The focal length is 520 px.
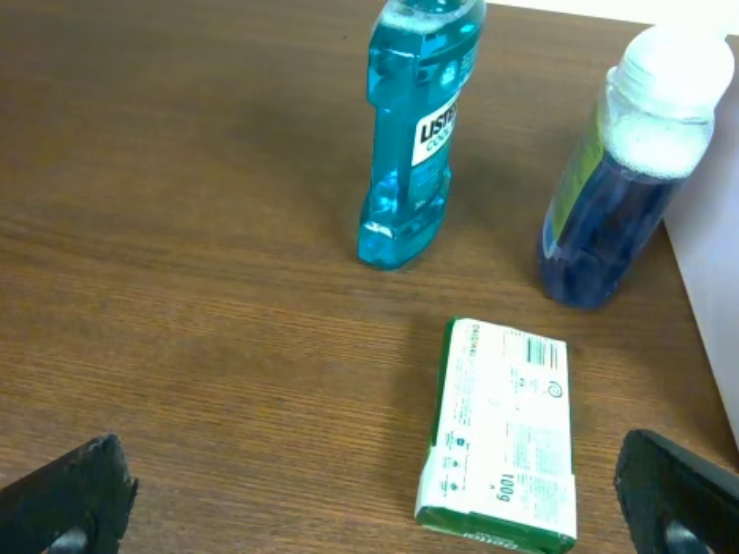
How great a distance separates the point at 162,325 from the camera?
25.9 cm

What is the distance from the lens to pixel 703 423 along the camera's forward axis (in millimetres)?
237

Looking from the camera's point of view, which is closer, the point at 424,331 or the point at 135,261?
the point at 424,331

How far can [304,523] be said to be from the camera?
202 millimetres

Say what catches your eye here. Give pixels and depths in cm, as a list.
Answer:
- dark blue spray bottle (624, 182): 21.6 cm
- blue mouthwash bottle (415, 129): 22.2 cm
- green-and-white packet (502, 434): 20.2 cm

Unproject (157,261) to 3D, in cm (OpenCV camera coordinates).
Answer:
(-11.6, -0.8, 28.5)

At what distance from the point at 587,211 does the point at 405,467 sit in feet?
0.470

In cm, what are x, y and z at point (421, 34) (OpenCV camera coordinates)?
(2.0, -9.1, 19.1)

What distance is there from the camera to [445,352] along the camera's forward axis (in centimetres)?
22.9

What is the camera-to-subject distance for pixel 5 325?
0.832ft

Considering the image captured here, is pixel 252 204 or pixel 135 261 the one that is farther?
pixel 252 204

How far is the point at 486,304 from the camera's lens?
10.89 inches

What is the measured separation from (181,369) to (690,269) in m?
0.278

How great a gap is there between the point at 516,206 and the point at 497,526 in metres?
0.204

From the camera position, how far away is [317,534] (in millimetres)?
200

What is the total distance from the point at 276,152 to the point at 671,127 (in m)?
0.240

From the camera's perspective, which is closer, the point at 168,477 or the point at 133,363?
the point at 168,477

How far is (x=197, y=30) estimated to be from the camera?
1.510ft
